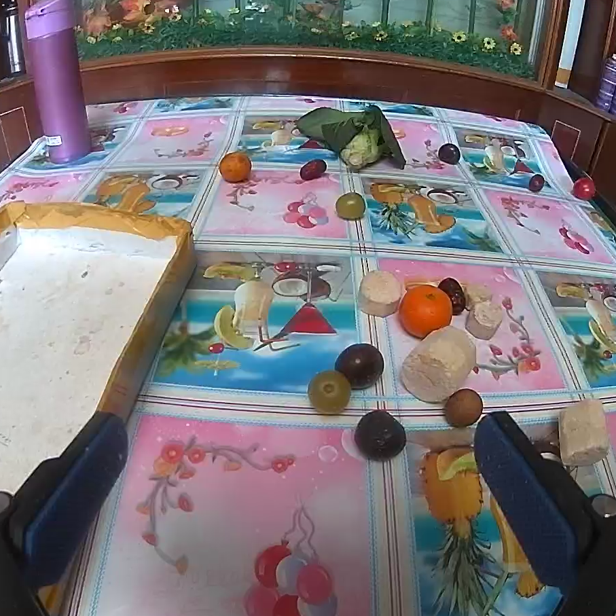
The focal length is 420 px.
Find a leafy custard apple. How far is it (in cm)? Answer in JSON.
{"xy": [361, 138], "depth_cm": 43.0}
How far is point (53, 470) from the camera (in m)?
0.075
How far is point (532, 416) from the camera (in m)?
0.220
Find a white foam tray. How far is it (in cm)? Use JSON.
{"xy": [21, 328], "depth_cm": 25.0}
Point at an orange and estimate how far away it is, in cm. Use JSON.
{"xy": [425, 310], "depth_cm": 25.3}
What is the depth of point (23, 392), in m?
0.213
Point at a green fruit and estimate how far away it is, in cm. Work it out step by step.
Pixel: (328, 390)
Edges: (329, 370), (329, 415)
Size in the image = 415 - 370 = 45 px
True size ≈ 2.4 cm
Distance from the camera = focal length × true size / size in the image = 420 × 2.4 / 45 = 22.4 cm
